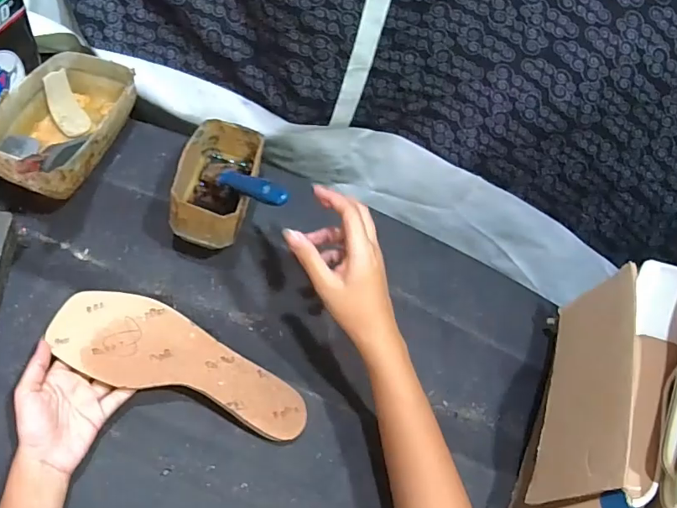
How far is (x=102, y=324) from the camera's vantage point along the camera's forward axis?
0.408 meters

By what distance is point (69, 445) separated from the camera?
13.93 inches

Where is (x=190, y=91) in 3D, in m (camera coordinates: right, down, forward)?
(-0.204, -0.247, 0.729)

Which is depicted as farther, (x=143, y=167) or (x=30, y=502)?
(x=143, y=167)

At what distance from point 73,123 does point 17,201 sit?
0.119 m

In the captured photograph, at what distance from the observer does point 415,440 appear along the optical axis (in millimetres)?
394

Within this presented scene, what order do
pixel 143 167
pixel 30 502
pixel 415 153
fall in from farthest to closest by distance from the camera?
pixel 415 153, pixel 143 167, pixel 30 502

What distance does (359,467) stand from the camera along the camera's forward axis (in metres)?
0.462

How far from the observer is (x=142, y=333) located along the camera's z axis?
417mm

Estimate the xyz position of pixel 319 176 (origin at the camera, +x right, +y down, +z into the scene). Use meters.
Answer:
(-0.028, -0.126, 0.854)

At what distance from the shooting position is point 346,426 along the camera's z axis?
47.9 centimetres

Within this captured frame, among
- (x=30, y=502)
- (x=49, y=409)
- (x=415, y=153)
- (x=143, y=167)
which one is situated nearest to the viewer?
(x=30, y=502)

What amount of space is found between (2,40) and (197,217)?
28.5cm

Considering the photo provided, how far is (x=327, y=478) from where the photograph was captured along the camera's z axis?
17.65 inches

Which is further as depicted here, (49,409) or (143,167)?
(143,167)

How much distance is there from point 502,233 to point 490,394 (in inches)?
13.50

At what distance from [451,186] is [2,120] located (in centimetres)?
63.7

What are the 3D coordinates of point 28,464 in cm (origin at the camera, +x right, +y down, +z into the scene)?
(-23.6, 16.5, 32.7)

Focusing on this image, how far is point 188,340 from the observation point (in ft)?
1.419

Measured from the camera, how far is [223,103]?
73.4cm

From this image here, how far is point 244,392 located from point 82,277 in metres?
0.216

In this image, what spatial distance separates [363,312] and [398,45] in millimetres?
384
